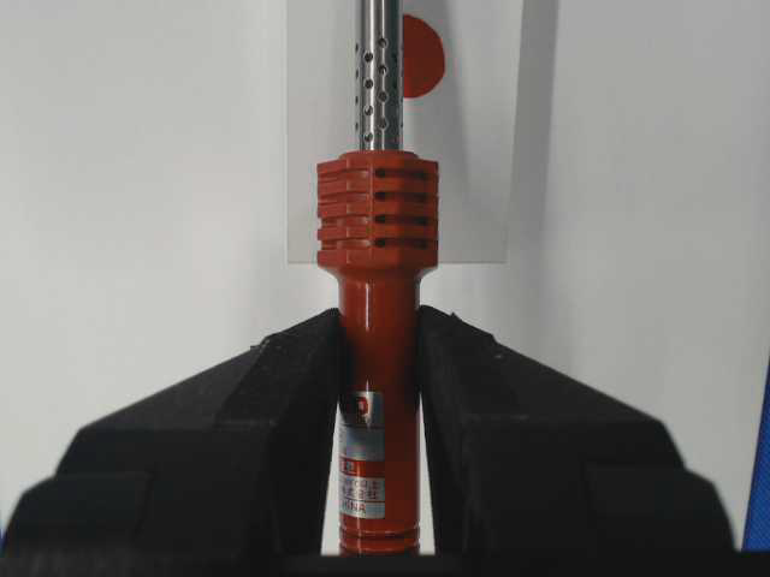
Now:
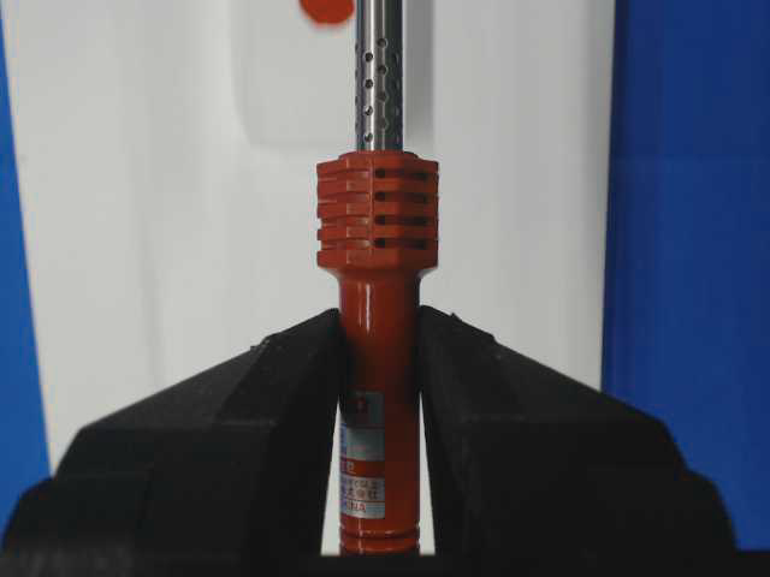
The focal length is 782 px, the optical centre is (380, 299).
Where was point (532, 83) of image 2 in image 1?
[684, 163]
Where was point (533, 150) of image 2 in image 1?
[679, 255]
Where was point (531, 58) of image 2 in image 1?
[685, 128]
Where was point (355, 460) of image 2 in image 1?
moved
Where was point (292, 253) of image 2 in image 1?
hidden
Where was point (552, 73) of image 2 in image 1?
[714, 149]
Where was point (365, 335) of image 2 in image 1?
moved
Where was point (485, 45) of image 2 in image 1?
[622, 110]
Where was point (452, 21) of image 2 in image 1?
[578, 76]
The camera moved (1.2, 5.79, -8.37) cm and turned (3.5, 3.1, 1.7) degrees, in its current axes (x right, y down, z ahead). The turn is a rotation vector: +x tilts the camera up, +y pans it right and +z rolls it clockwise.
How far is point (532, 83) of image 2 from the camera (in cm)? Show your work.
Same point in image 1: (684, 163)
Lens distortion: small
With the camera's turn undone = (684, 163) rotated by (-3.5, -3.1, -1.7) degrees = (630, 206)
Shift in y = 206 - 83 = 123 px
Pixels from centre = 206 - 299 = -93 px
Depth = (focal length × move down - pixels from centre × move ahead) / shift = (782 × 5.79 - (-93) × (-8.37)) / 123 = (4527.78 - 778.41) / 123 = 3749.37 / 123 = 30.5 cm
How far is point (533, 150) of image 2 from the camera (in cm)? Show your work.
Same point in image 1: (679, 255)
Lens distortion: small
With the camera's turn undone = (679, 255) rotated by (-3.5, -3.1, -1.7) degrees = (630, 295)
Shift in y = 295 - 150 = 145 px
Pixels from centre = 295 - 299 = -4 px
Depth = (focal length × move down - pixels from centre × move ahead) / shift = (782 × 5.79 - (-4) × (-8.37)) / 145 = (4527.78 - 33.48) / 145 = 4494.3 / 145 = 31.0 cm
